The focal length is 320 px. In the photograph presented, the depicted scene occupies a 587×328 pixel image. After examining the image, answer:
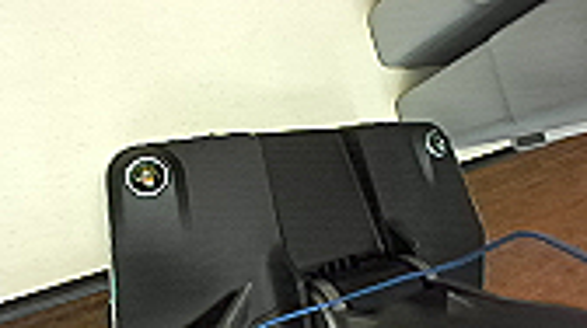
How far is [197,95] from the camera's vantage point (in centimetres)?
77.7

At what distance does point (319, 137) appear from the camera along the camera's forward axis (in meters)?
0.610

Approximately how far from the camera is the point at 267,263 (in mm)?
455

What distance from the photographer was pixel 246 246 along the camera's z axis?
0.459 m

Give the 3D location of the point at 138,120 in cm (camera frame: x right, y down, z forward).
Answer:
(-35.3, -10.0, 72.2)

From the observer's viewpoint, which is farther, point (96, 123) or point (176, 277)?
point (96, 123)

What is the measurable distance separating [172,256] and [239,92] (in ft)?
1.625

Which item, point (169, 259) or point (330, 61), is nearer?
point (169, 259)

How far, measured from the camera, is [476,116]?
0.731 metres

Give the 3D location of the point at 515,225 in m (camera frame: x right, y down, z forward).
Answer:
(0.759, 0.209, 1.084)

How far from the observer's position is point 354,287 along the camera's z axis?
1.318 ft

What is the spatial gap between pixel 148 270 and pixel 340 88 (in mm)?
718

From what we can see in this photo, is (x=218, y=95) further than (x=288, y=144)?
Yes

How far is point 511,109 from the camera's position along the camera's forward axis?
2.143 ft

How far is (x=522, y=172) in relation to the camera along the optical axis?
1160mm

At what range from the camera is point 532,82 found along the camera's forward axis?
24.99 inches

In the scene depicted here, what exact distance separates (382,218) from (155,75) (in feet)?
1.981

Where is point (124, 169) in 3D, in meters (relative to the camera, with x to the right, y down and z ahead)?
(-0.231, 0.007, 0.433)

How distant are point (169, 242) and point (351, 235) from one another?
0.953 ft

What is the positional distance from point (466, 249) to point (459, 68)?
0.435 meters

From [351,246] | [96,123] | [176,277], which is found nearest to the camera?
[176,277]

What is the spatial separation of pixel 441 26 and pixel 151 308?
88.1 centimetres

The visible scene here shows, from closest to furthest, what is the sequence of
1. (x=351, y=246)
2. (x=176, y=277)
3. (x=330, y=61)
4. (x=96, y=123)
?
(x=176, y=277) → (x=351, y=246) → (x=96, y=123) → (x=330, y=61)
